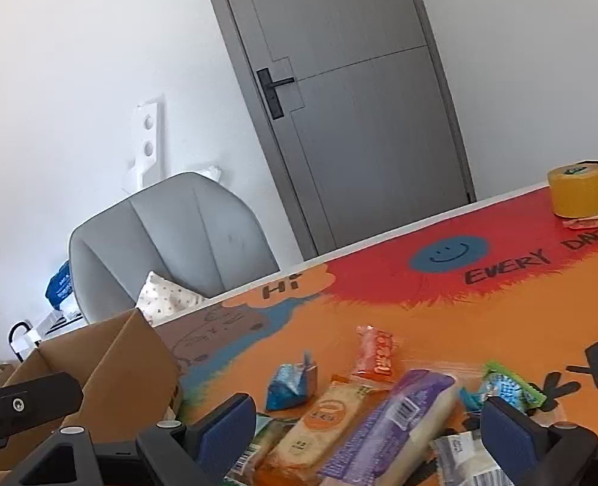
**Can you tell how far the purple bar located at (392, 435) is from the camera? A rough figure will do. Say it as you would aloud.**
two hundred twenty-one millimetres

**Estimate depth: the yellow tape roll located at (580, 190). A rough figure will do. Say it as you would aloud.**
four hundred twenty millimetres

**What's the z-distance of the spot at (392, 18) from the camera? A rough figure will do. Say it as you would aloud.**
one thousand seven hundred seven millimetres

**Looking at this photo, is the white packet located at (473, 468) or the orange cracker pack located at (320, 426) farther from where the picture was taken?**
the orange cracker pack

**Does the colourful mat located at (473, 283) appear deeper in the image than the spot at (159, 95)? Return a boolean.**
false

**What's the depth of the spot at (346, 480) in this frame? A rough figure will do. Say it as you would aloud.**
two hundred five millimetres

